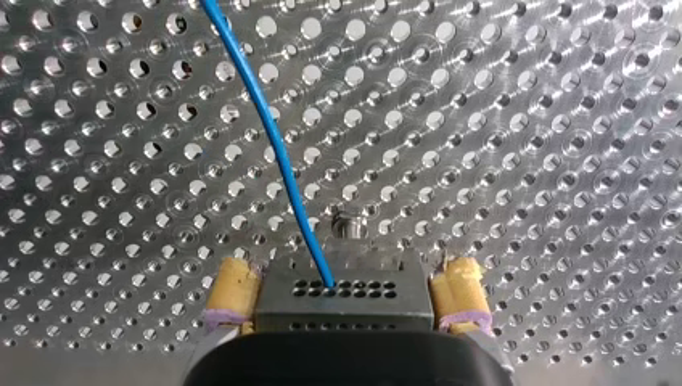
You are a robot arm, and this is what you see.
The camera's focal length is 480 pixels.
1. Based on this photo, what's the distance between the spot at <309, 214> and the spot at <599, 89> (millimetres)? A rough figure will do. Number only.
153
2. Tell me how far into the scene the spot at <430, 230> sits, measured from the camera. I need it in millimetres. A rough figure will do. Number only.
262
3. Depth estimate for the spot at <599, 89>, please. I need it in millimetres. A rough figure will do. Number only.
227
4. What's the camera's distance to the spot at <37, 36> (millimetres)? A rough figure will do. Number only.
219
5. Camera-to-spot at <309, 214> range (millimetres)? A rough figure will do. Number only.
258
